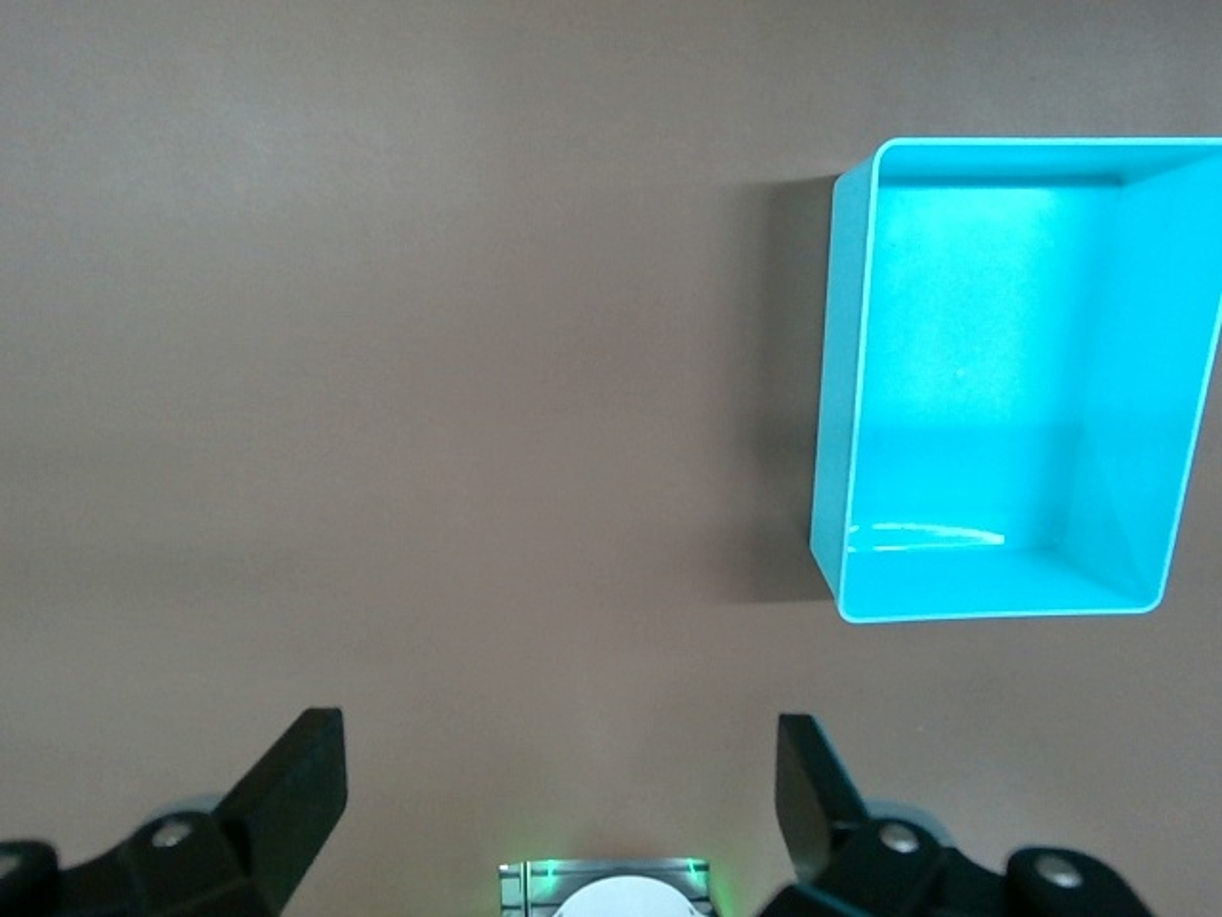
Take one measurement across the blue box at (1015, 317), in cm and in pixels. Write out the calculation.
Actual size ≈ 30.8 cm
Edges: (1015, 140), (1015, 616)
Apparent size = 616 - 140 = 476 px
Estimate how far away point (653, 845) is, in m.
0.664
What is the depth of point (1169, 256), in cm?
48.3
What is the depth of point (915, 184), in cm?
51.1
